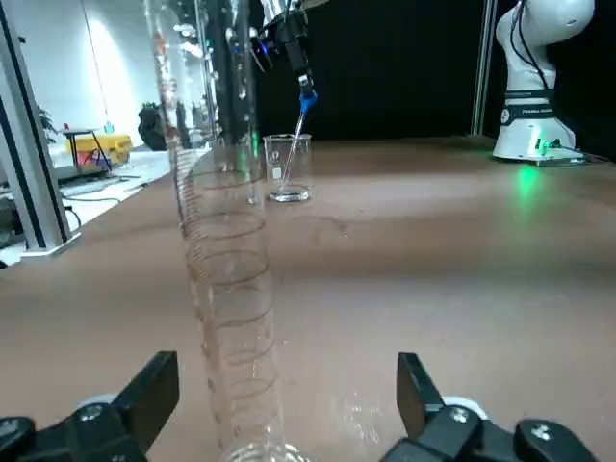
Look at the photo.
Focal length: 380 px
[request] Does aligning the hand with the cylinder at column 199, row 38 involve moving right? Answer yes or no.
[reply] No
